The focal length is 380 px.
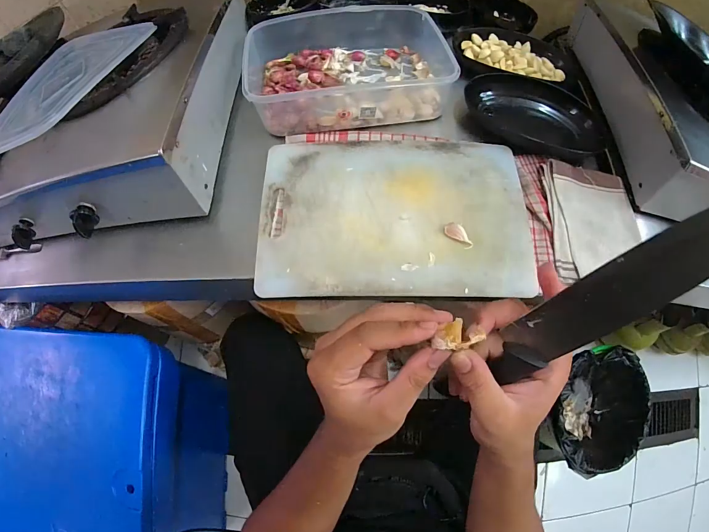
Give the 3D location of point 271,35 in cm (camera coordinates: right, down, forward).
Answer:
(-13.7, -42.3, 58.3)

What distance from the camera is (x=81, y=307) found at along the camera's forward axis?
695mm

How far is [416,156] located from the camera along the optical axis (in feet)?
1.65

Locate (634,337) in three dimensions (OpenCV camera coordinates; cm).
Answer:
(84.3, 17.3, 89.0)

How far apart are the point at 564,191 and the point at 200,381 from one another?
0.77 meters

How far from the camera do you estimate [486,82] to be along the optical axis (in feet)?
1.73

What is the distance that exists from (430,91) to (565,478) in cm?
112.1

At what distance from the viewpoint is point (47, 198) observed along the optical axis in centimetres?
41.3

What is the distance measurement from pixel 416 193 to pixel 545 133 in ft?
0.83

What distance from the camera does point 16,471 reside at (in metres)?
0.44

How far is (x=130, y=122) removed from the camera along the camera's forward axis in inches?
15.63

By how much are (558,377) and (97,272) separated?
0.61m

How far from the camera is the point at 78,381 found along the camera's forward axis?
0.53 meters

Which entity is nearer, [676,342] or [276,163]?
[276,163]

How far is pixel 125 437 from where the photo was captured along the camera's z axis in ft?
1.62

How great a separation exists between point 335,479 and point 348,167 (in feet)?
1.23

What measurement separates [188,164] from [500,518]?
0.50 m

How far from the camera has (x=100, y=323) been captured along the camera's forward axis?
786mm

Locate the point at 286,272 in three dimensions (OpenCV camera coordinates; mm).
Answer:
(-82, 7, 449)
